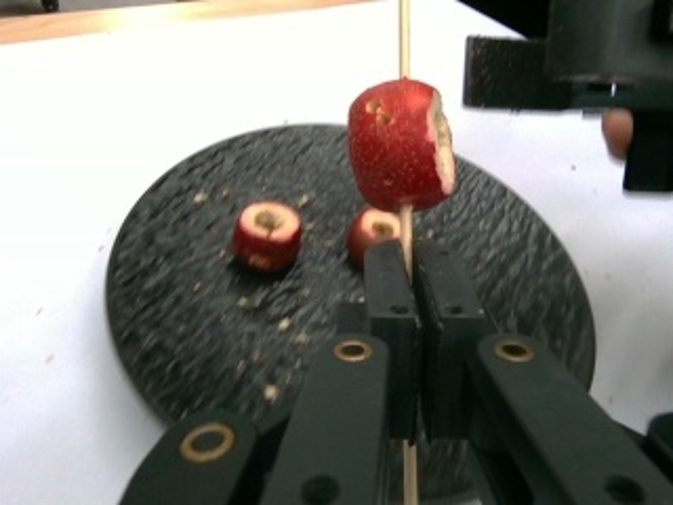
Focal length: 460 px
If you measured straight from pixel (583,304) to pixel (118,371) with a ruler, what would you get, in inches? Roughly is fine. 8 in
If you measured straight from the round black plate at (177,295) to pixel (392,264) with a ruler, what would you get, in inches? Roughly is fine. 5 in
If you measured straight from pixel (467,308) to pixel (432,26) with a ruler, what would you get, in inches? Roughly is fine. 19 in
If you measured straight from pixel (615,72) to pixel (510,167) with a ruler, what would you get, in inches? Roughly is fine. 9 in
